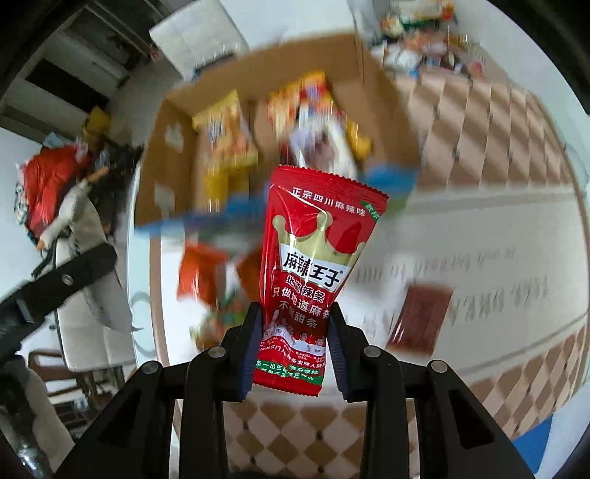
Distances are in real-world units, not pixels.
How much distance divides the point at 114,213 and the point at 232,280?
1.973 metres

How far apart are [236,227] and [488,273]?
13.95 inches

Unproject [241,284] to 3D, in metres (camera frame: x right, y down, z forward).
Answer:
(-0.072, 0.047, 0.311)

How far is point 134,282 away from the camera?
1.327ft

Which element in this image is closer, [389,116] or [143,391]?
[143,391]

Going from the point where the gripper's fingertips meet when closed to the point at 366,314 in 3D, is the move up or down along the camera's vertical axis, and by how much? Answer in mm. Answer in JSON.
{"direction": "down", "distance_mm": 44}

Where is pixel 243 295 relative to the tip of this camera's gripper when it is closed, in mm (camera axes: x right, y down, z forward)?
(-70, 25, 177)

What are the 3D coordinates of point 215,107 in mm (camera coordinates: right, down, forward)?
(-139, -260, 335)

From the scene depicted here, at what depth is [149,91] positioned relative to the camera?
1810 millimetres

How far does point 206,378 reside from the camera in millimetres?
61

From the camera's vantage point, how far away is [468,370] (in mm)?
214

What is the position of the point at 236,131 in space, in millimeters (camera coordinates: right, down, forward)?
(-86, -183, 308)

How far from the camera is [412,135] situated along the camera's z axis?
18.3cm

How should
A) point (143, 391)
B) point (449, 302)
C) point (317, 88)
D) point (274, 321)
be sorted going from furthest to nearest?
1. point (317, 88)
2. point (449, 302)
3. point (274, 321)
4. point (143, 391)

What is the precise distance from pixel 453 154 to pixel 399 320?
255 millimetres

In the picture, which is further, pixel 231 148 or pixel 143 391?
pixel 231 148

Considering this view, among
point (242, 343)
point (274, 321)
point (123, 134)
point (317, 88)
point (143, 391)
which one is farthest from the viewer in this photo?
point (123, 134)

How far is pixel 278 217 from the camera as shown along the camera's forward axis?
0.343ft

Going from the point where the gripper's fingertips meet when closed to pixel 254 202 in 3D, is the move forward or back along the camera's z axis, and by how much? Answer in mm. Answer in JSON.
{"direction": "forward", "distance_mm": 73}

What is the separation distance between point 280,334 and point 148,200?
27.2 centimetres

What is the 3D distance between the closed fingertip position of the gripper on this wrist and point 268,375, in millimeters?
39

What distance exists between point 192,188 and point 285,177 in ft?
1.017

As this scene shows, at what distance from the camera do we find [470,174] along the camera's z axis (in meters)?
0.245

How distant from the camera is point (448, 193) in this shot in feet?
0.835

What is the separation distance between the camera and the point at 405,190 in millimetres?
200

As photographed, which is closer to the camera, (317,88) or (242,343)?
(242,343)

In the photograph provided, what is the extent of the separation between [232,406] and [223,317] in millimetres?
166
